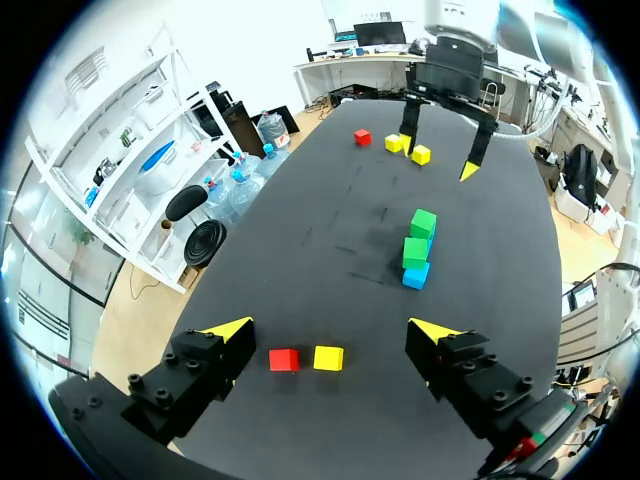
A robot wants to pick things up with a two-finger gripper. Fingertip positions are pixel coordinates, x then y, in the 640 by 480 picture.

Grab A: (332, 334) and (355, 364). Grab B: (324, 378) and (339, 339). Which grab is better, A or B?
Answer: B

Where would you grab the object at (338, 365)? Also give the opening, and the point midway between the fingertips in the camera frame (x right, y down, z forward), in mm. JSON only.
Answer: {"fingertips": [[311, 357], [351, 359]], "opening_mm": 53, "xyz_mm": [2, 150, 247]}

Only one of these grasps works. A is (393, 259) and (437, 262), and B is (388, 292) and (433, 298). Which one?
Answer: A

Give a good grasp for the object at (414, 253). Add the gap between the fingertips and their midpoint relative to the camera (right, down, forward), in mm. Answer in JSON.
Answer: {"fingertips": [[394, 262], [436, 268]], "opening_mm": 60, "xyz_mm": [115, 29, 267]}

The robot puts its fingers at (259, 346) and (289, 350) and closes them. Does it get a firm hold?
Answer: No

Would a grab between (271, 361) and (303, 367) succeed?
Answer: Yes

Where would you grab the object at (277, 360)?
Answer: [[264, 367], [313, 354]]

